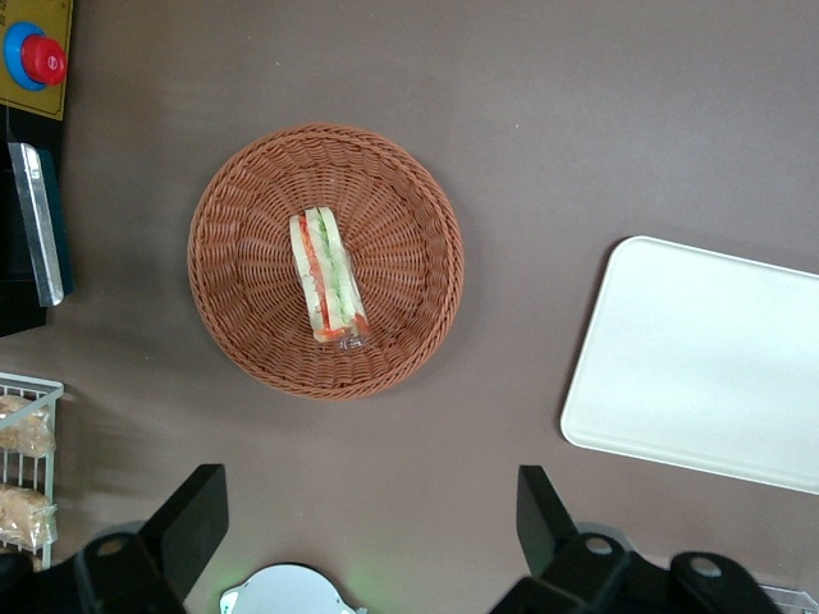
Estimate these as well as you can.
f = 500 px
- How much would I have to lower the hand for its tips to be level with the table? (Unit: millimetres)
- Approximately 426 mm
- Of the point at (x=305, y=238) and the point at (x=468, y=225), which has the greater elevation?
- The point at (x=305, y=238)
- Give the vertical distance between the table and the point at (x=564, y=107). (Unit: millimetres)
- Approximately 0 mm
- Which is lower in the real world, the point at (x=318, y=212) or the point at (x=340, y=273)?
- The point at (x=318, y=212)
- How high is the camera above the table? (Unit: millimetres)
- Approximately 573 mm
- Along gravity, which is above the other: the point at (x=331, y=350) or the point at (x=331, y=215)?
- The point at (x=331, y=215)
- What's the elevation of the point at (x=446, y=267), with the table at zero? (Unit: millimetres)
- Approximately 48 mm
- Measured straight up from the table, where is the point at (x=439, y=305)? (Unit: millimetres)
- Approximately 50 mm
